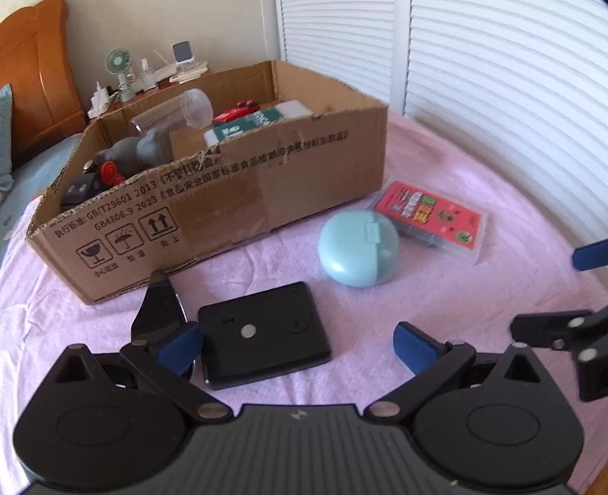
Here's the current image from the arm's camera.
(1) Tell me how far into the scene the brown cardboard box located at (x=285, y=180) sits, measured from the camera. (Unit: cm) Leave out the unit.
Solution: 17.9
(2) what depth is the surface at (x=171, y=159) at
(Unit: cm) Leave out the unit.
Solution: 25.5
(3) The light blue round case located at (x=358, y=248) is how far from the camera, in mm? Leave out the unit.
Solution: 167
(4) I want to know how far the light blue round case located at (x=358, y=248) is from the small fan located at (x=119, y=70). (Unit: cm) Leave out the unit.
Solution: 105.9
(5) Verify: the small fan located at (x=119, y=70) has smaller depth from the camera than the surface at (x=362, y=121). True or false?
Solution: false
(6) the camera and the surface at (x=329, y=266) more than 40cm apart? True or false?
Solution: false
